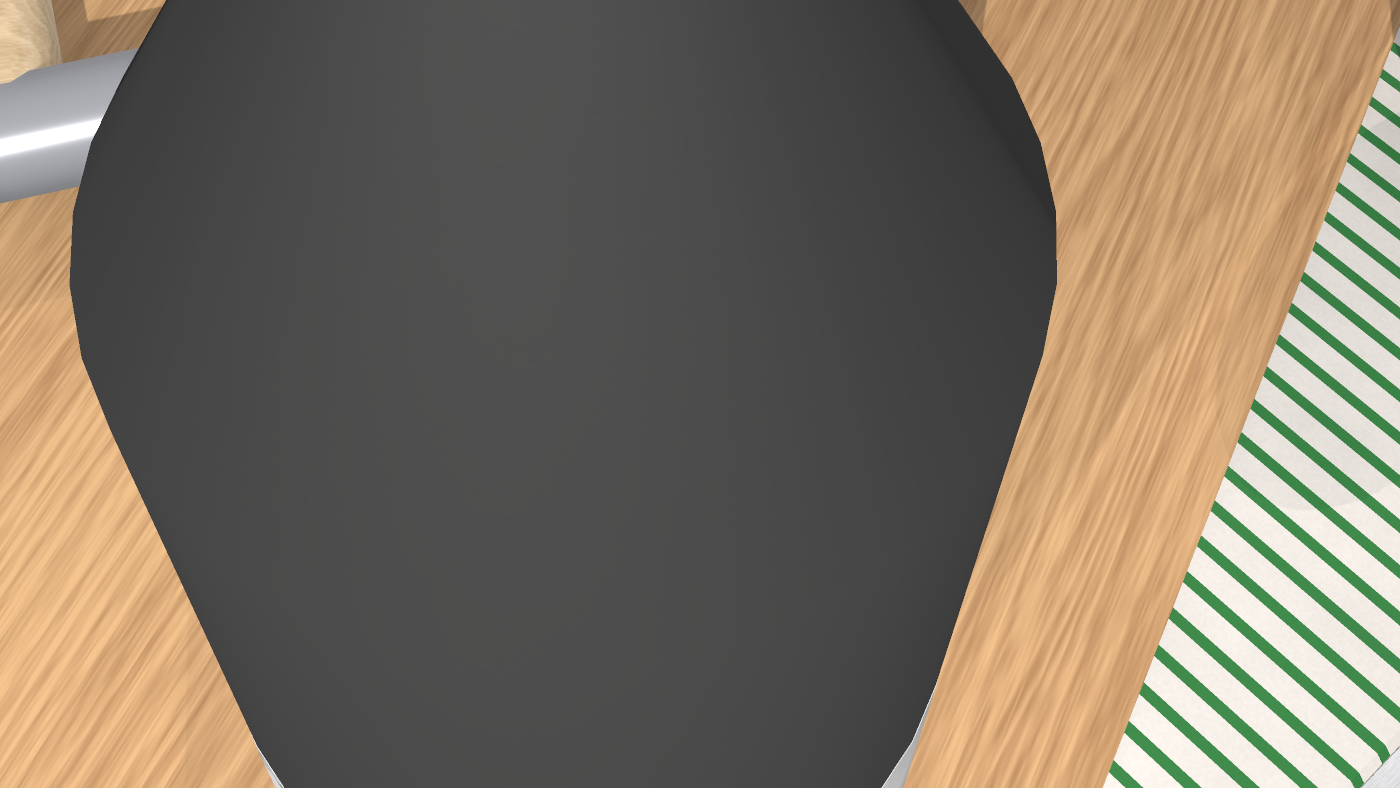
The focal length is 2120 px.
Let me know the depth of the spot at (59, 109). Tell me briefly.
17.7 inches or so.

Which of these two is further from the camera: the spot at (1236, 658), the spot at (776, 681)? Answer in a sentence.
That's the spot at (1236, 658).

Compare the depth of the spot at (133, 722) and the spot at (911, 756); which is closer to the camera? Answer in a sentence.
It looks like the spot at (911, 756) is nearer.

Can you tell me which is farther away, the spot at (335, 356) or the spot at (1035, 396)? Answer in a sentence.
My answer is the spot at (1035, 396).

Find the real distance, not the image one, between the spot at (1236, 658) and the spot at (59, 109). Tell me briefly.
Looks like 10.6 inches.

